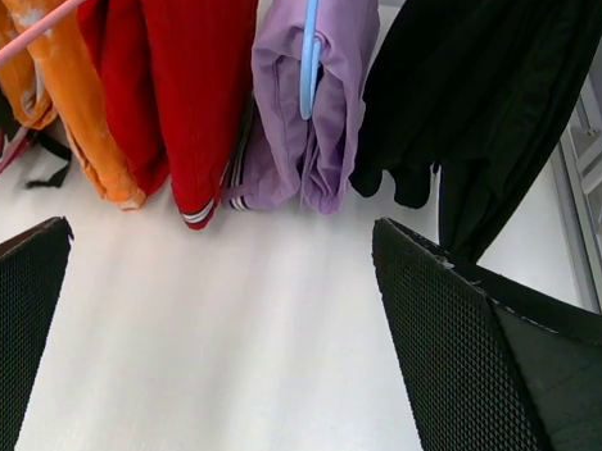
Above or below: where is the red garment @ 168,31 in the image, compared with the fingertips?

above

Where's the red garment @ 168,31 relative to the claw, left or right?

left

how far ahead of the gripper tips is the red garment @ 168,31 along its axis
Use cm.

14.9 centimetres

